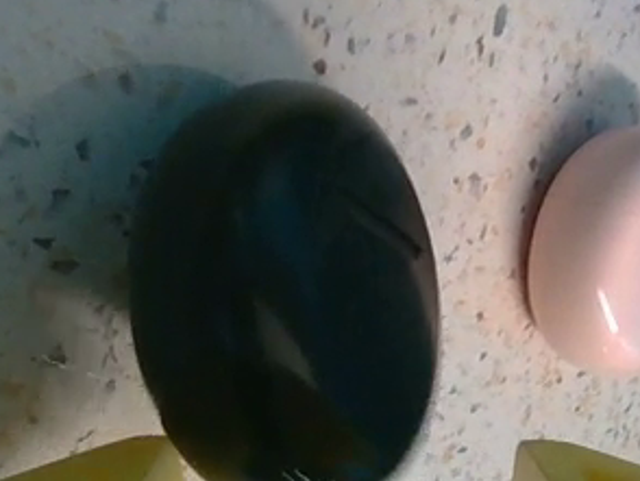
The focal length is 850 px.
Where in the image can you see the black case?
(286, 292)

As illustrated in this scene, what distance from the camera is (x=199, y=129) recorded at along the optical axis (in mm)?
86

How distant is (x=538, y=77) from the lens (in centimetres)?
15.3

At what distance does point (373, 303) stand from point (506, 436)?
94 millimetres

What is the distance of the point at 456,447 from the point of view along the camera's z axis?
0.530 ft

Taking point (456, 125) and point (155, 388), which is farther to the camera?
point (456, 125)

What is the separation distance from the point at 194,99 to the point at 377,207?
29 mm

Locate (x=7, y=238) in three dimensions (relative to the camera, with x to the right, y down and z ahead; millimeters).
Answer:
(-34, 0, 94)

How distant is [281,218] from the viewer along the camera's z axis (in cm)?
8.3

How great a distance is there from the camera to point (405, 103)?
0.131 m

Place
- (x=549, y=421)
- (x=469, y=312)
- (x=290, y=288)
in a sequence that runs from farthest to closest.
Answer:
(x=549, y=421) > (x=469, y=312) > (x=290, y=288)

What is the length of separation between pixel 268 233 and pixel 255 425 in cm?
1.9

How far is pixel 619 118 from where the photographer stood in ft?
0.578

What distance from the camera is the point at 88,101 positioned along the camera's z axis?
0.096m

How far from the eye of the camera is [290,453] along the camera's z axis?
0.086 metres

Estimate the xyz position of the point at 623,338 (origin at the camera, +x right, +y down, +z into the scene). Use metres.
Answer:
(0.056, 0.018, 0.157)

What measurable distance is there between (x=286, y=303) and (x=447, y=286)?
2.78 inches

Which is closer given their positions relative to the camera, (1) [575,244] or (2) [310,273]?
(2) [310,273]
